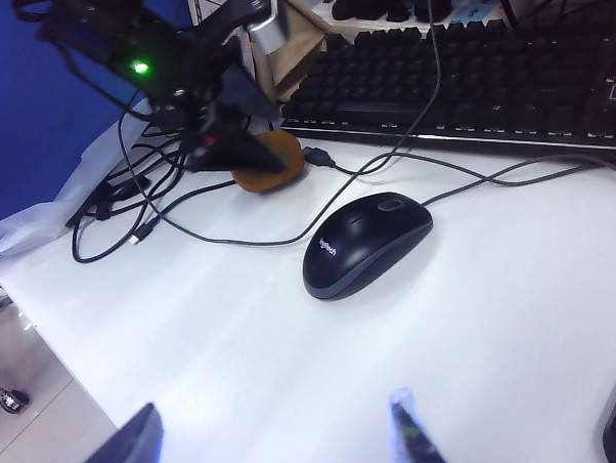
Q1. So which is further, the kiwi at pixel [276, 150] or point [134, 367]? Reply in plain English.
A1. Of the kiwi at pixel [276, 150] and point [134, 367], the more remote from the camera is the kiwi at pixel [276, 150].

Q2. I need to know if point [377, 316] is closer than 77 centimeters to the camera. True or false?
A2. true

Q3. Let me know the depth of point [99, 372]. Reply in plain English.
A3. The estimated depth of point [99, 372] from the camera is 39.1 centimeters.

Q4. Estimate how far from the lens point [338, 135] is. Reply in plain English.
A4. Point [338, 135] has a depth from the camera of 46.3 centimeters.

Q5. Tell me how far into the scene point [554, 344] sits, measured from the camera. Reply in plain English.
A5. From the viewpoint of this photo, point [554, 344] is 27.3 centimeters away.

